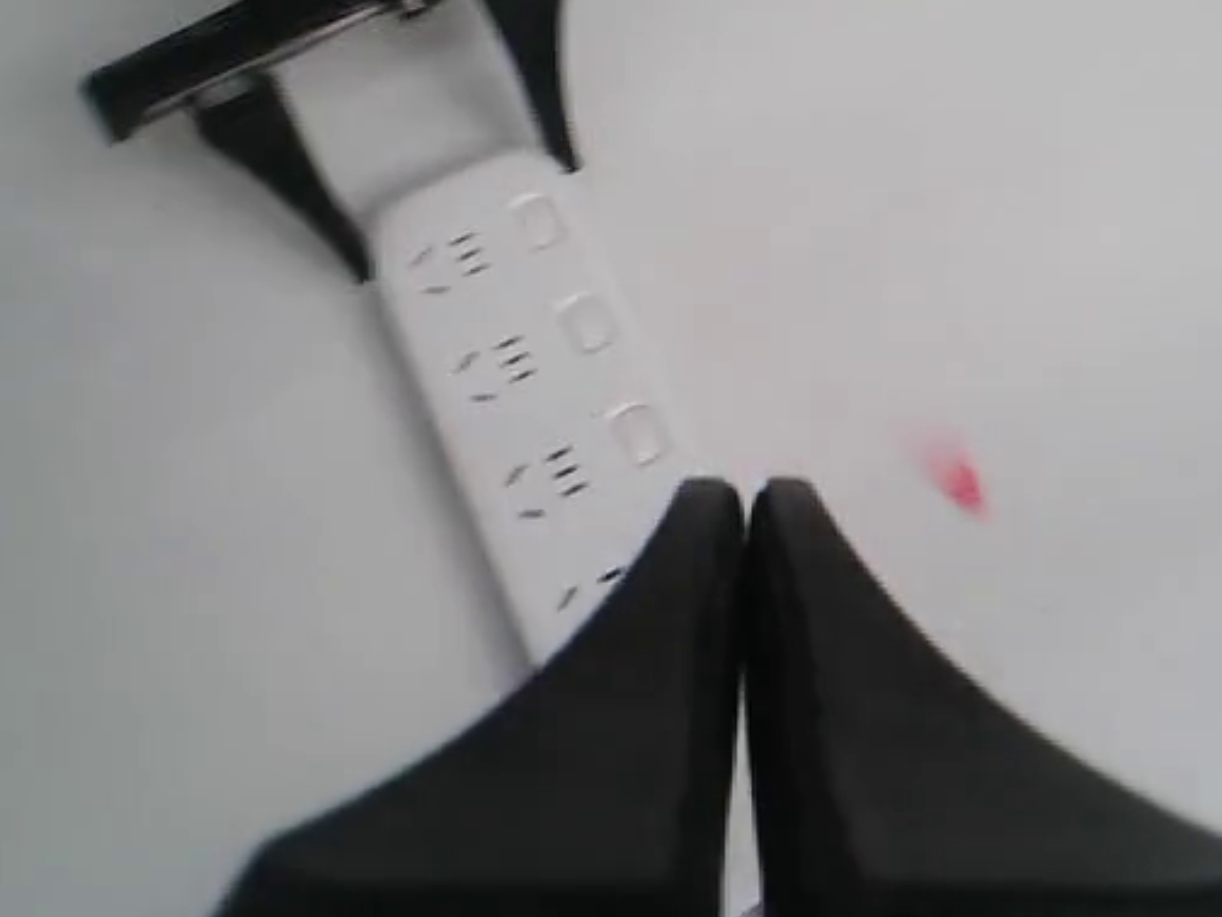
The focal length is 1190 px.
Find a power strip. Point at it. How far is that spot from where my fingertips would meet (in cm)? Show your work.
Where the fingertips would meet: pixel (745, 628), depth: about 12.0 cm
Power strip: pixel (563, 433), depth: about 38.0 cm
Forward = object depth - fingertip depth = 38.0 - 12.0 = 26.0 cm
Right of the fingertips: about -5.5 cm
Down from the fingertips: about 1.1 cm
Total distance = sqrt(forward^2 + right^2 + down^2) = sqrt(26.0^2 + (-5.5)^2 + 1.1^2) = 26.6 cm
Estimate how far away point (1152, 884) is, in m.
0.052
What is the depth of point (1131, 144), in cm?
44.4
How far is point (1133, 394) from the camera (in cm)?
41.1
